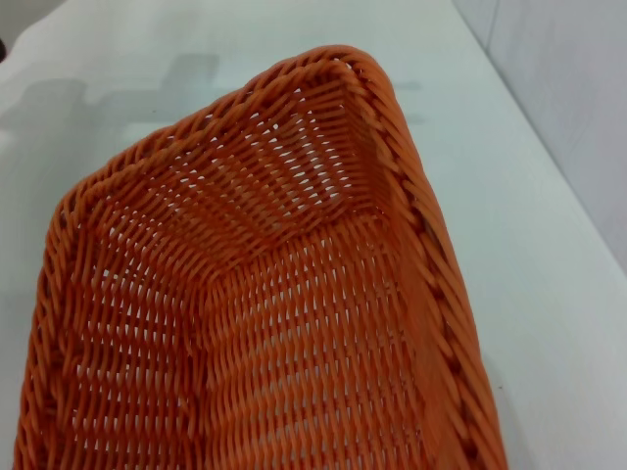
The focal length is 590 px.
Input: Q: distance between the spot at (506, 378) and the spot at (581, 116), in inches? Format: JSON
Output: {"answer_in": 9.3}
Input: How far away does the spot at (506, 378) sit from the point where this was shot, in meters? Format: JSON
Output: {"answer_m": 0.402}
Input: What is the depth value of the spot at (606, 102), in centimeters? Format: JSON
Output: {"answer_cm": 45.9}
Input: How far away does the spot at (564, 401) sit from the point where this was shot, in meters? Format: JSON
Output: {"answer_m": 0.387}
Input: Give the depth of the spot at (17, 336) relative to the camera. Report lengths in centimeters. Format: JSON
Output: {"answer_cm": 42.3}
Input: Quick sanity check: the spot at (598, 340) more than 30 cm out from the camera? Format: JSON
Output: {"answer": true}
